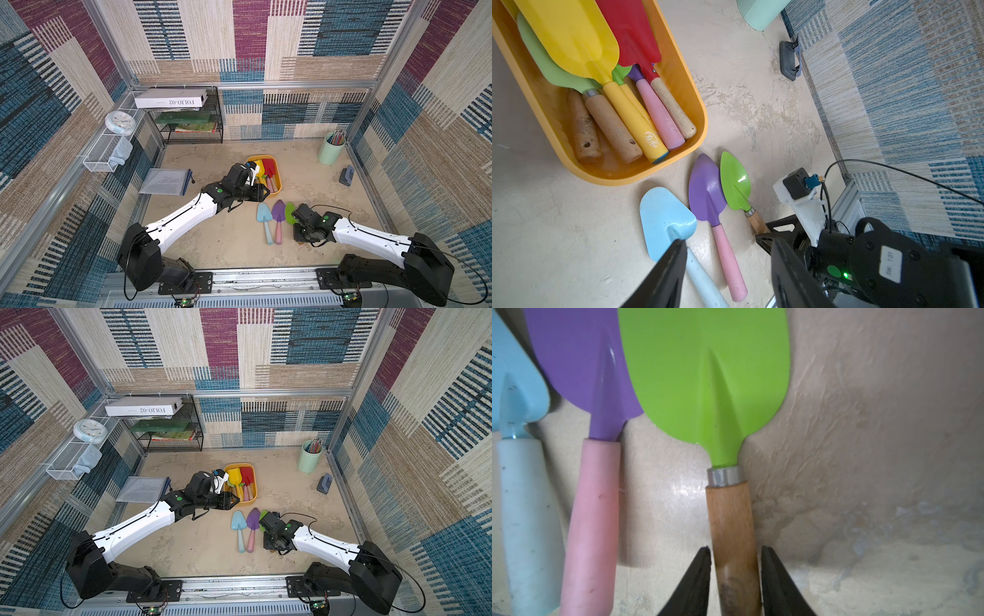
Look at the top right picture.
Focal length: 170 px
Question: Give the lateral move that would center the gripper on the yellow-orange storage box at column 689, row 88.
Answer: The TCP must translate sideways to align with the yellow-orange storage box at column 689, row 88, by 0.058m to the left.

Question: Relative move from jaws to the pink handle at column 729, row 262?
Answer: From the current fingertip position, the pink handle at column 729, row 262 is reached by moving 0.001m to the right, 0.176m down and 0.101m forward.

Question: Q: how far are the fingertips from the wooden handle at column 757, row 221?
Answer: The Euclidean distance from the gripper fingertips to the wooden handle at column 757, row 221 is 0.235m.

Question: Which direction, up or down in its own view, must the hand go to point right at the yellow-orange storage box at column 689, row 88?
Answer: In the gripper's camera frame, the direction toward the yellow-orange storage box at column 689, row 88 is up.

